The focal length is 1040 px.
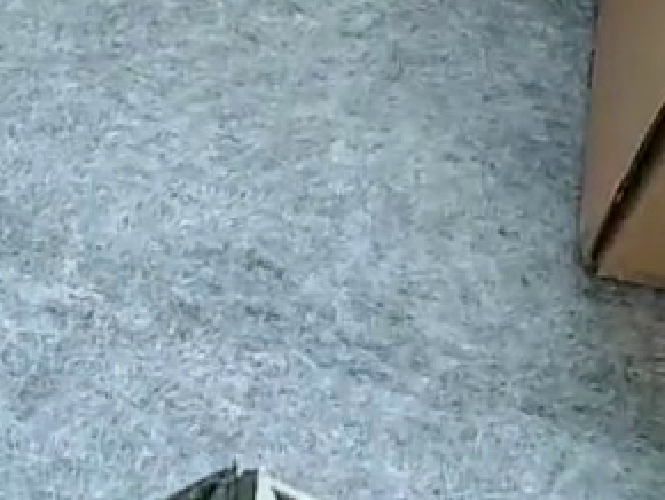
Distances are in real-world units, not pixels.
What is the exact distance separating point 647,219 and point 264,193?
0.07 m

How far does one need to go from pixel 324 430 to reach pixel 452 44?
0.10m

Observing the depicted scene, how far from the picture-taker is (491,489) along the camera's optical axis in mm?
173

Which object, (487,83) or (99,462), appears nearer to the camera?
(99,462)

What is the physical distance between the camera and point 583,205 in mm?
205

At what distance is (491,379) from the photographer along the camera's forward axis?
0.19 meters

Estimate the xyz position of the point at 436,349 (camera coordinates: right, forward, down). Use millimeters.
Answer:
(19, 188, 18)

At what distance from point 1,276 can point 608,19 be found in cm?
13.5

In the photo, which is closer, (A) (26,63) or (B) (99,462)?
(B) (99,462)

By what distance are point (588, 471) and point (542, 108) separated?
8.2cm

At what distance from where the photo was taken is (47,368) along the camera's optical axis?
17.6cm

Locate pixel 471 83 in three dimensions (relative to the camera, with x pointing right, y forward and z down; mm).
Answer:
(29, 226, -35)

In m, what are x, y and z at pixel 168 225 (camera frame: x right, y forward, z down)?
(-0.031, 0.196, -0.005)

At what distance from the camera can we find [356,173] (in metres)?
0.21

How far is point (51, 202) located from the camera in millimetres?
195

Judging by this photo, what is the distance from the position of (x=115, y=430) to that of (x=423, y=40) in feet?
0.37

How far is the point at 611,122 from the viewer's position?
200 millimetres

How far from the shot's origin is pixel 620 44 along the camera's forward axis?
207 millimetres

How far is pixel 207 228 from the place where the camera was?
19.6 centimetres

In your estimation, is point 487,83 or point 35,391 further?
point 487,83
